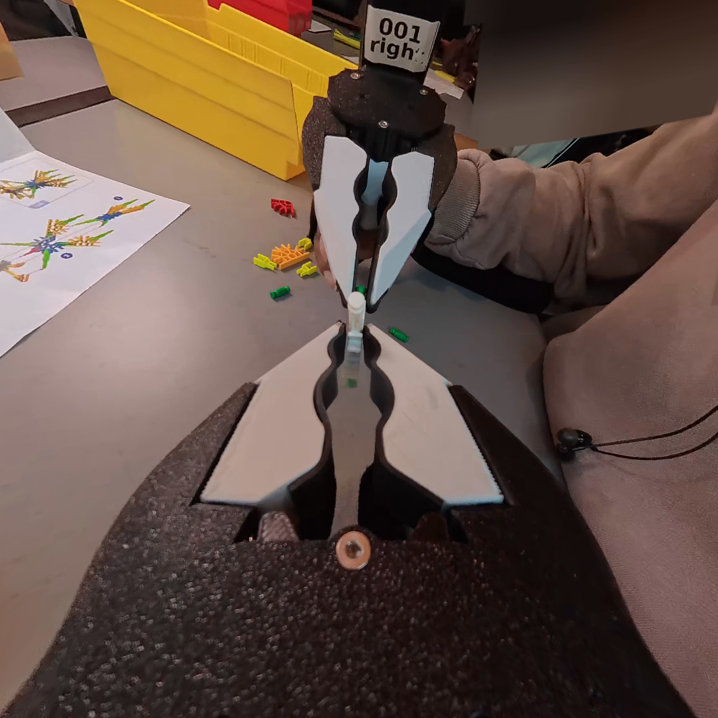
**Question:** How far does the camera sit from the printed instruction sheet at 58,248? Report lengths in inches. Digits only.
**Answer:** 8.9

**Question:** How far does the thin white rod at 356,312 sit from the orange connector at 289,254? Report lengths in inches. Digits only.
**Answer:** 7.8

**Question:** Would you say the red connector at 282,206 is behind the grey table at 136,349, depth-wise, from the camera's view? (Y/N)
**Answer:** Y

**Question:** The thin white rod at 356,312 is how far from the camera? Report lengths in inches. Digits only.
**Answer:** 4.7

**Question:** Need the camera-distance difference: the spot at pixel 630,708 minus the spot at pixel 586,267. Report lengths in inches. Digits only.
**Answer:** -10.7

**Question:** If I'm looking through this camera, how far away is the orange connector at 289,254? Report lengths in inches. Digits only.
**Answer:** 11.3

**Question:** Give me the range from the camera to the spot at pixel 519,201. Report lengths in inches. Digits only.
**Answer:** 11.4

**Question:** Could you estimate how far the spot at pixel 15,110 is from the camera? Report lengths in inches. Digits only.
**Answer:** 12.5

